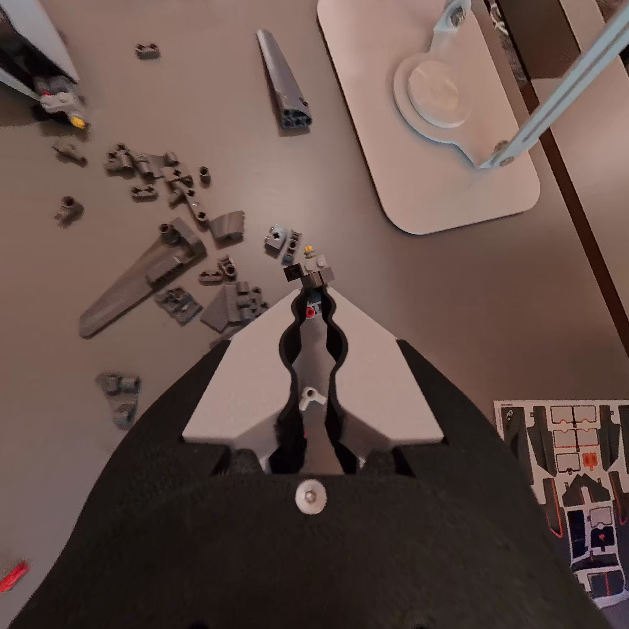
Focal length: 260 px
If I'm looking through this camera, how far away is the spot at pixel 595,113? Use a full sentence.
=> From the lens, the spot at pixel 595,113 is about 0.288 metres away.
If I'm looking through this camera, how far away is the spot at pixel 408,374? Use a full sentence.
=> From the lens, the spot at pixel 408,374 is about 0.081 metres away.
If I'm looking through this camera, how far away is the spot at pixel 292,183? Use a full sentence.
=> From the lens, the spot at pixel 292,183 is about 0.197 metres away.
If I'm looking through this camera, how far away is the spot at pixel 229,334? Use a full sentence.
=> From the lens, the spot at pixel 229,334 is about 0.167 metres away.
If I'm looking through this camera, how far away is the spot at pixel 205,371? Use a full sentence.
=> From the lens, the spot at pixel 205,371 is about 0.081 metres away.
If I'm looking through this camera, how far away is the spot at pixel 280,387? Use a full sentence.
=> From the lens, the spot at pixel 280,387 is about 0.076 metres away.
